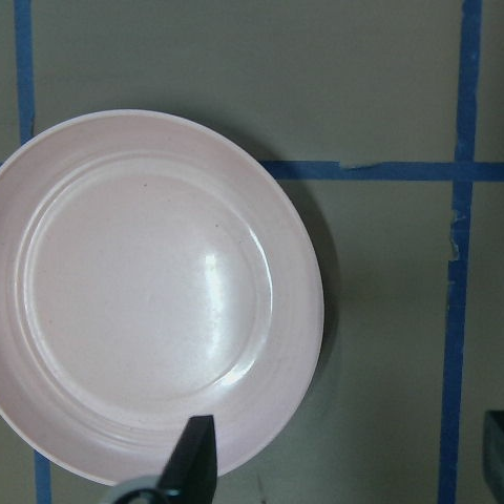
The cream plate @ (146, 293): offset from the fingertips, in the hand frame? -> Estimate: 10.4 cm to the left, 2.3 cm up and 11.5 cm forward.
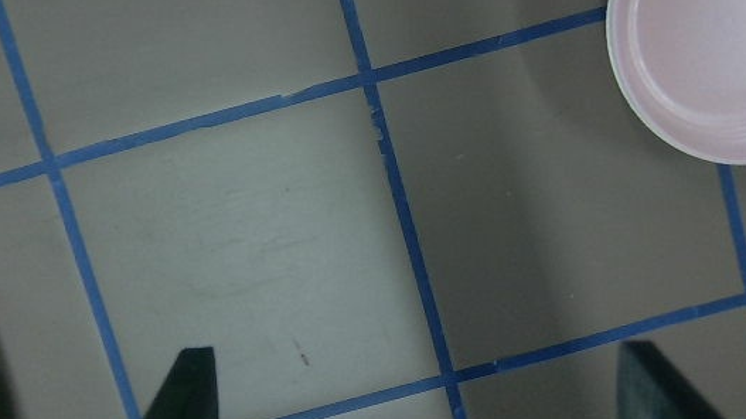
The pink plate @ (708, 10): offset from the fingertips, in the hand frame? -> Estimate: 23.6 cm to the right, 10.5 cm up and 32.0 cm forward.
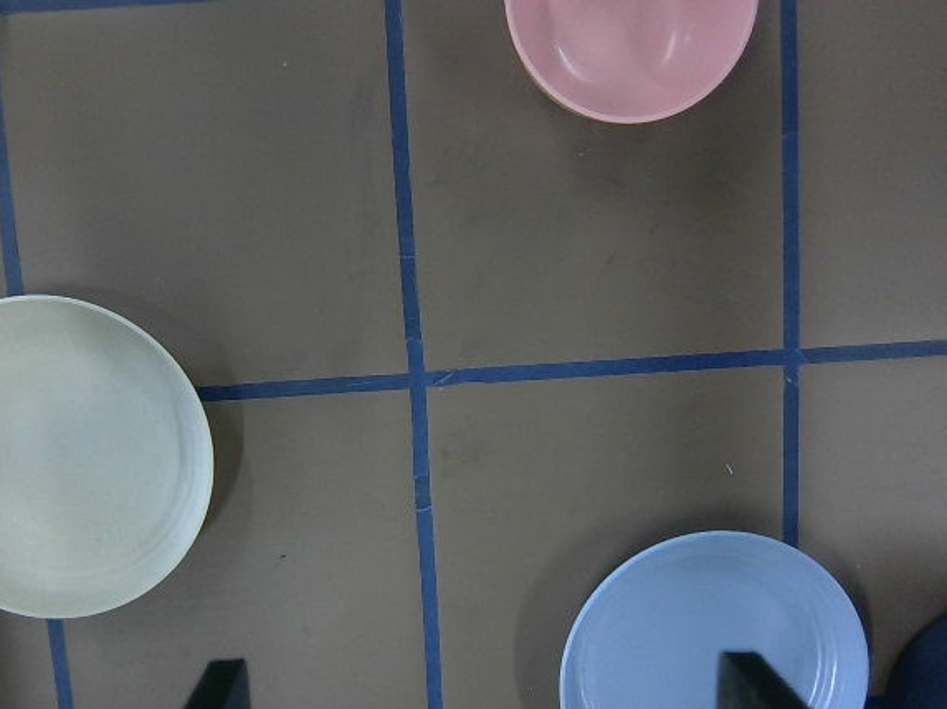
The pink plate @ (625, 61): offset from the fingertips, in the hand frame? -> Estimate: 10.9 cm to the right, 23.0 cm up and 31.8 cm forward.
